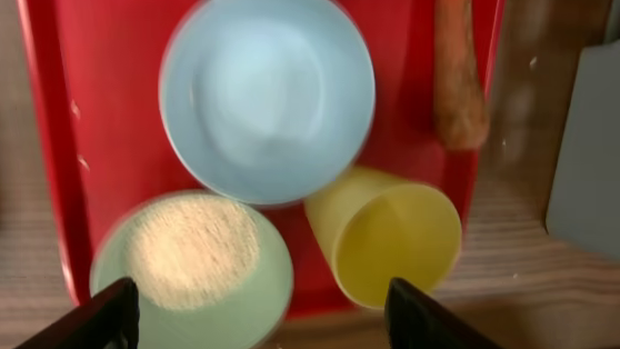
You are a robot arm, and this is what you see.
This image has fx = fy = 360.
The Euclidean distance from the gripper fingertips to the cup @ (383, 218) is 14.6 cm.
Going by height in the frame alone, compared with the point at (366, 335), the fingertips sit higher.
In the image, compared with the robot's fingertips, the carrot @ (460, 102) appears higher.
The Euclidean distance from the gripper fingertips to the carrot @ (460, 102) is 20.9 cm.
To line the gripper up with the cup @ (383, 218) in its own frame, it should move 7.4 cm right and 5.2 cm down.
